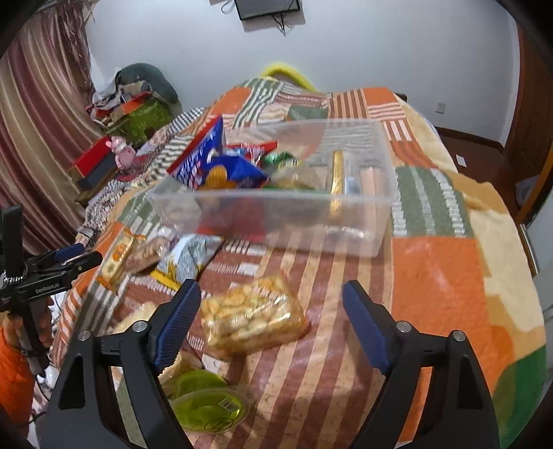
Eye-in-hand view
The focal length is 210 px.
I'd like the distance from the camera to the yellow-and-white pouch at (x=188, y=257).
=> 207mm
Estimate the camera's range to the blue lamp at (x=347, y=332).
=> Can't see any blue lamp
Please report the distance between the lens and the surface at (x=349, y=235).
=> 168mm
Compare the depth of the surface at (x=256, y=132) and the surface at (x=223, y=177); which is closer to the camera?
=> The surface at (x=223, y=177)
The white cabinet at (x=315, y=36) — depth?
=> Not in frame
